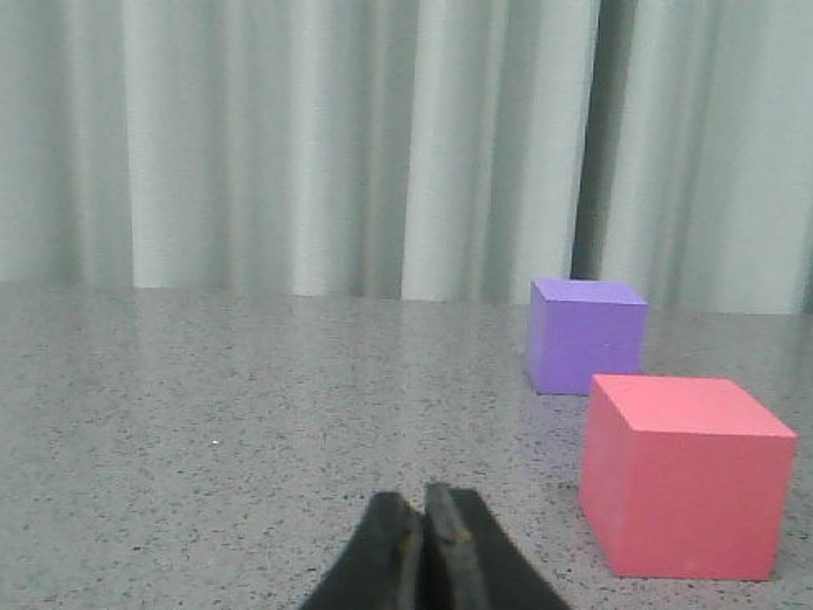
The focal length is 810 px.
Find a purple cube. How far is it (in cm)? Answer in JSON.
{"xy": [587, 323], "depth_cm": 47.8}
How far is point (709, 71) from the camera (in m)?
0.668
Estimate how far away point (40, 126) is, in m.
0.654
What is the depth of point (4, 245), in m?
0.668
